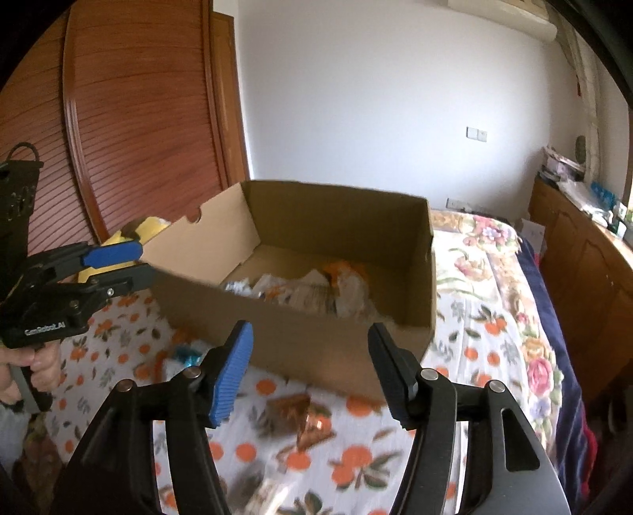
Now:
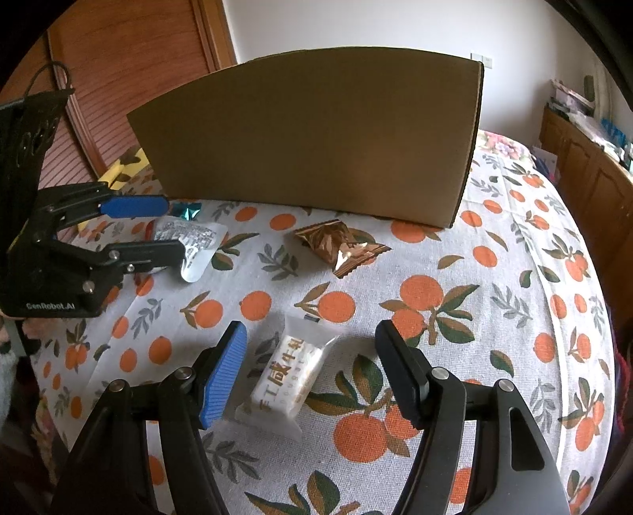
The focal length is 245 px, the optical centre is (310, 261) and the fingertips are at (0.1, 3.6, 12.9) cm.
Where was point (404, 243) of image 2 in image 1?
[353, 417]
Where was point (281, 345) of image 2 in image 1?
[262, 485]
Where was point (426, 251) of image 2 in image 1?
[368, 425]
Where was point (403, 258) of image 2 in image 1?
[349, 430]
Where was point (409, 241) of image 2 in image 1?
[357, 415]
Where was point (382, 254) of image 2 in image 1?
[334, 428]
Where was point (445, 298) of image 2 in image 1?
[373, 460]
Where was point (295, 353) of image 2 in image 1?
[270, 491]
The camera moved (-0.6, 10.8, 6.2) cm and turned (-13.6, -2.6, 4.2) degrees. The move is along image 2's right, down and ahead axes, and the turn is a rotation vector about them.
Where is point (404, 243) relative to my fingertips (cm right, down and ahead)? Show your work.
Same point in image 1: (353, 417)
Lens distortion: too large to triangulate
Depth ≈ 16.0 cm
Right of the camera ≈ 6.6 cm
Down from the camera ≈ -1.3 cm
From the fingertips = (right, down, depth) − fingertips = (6.6, -1.3, 16.0) − (0.1, 3.6, 12.9) = (6.5, -4.9, 3.1) cm
If I closed now, would that point be between the fingertips? no
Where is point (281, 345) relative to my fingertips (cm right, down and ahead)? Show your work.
Same point in image 1: (262, 485)
Lens distortion: too large to triangulate
Depth ≈ 11.2 cm
Right of the camera ≈ -1.4 cm
Down from the camera ≈ 4.0 cm
From the fingertips = (right, down, depth) − fingertips = (-1.4, 4.0, 11.2) − (0.1, 3.6, 12.9) = (-1.5, 0.4, -1.7) cm
If I closed now, would that point be between the fingertips? yes
